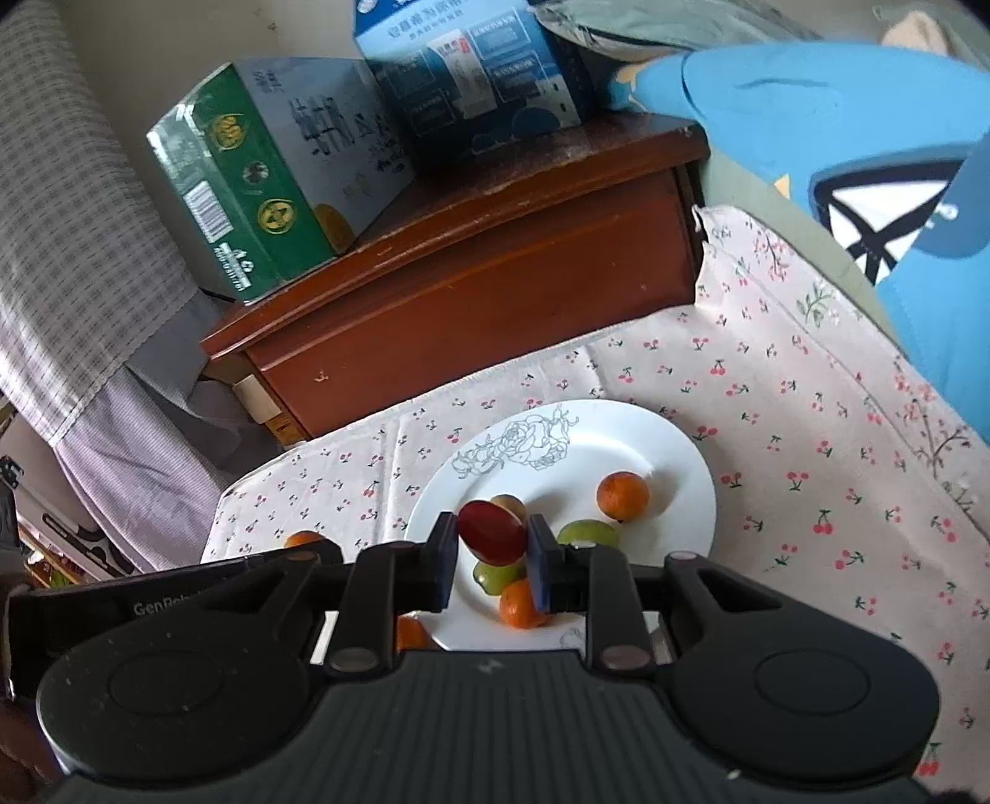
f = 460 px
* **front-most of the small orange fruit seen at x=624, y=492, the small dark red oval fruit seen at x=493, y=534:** the small dark red oval fruit
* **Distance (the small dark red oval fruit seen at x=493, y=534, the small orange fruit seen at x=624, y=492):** 5 inches
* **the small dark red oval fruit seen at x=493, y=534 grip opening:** 1 inch
